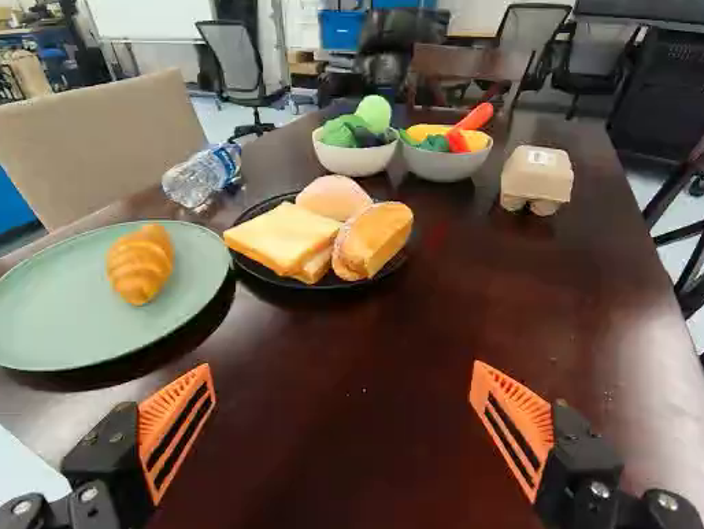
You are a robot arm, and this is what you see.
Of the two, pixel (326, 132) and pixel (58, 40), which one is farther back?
pixel (58, 40)

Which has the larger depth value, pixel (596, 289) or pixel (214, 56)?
pixel (214, 56)

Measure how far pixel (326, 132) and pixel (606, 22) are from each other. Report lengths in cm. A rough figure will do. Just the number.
299

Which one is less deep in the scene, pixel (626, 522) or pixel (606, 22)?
pixel (626, 522)

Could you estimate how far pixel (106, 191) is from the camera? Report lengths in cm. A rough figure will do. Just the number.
81

